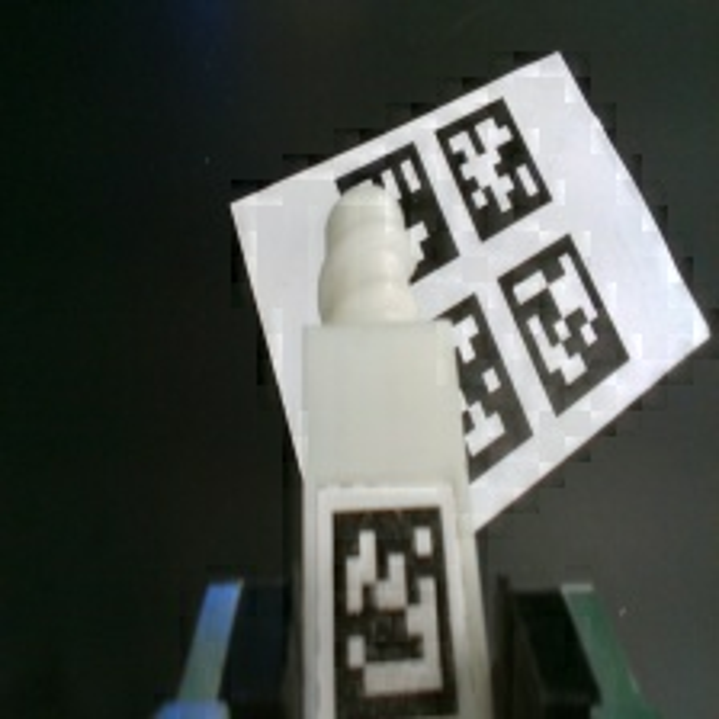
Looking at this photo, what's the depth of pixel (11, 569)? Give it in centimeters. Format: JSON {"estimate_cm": 18.3}
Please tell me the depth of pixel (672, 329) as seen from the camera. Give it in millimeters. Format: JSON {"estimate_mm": 261}
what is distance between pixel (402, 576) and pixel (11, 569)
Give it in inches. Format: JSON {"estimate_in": 6.7}
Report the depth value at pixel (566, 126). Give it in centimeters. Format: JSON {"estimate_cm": 30.1}
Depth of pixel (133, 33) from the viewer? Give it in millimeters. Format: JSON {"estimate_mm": 279}
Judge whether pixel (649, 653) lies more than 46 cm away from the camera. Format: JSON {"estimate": false}
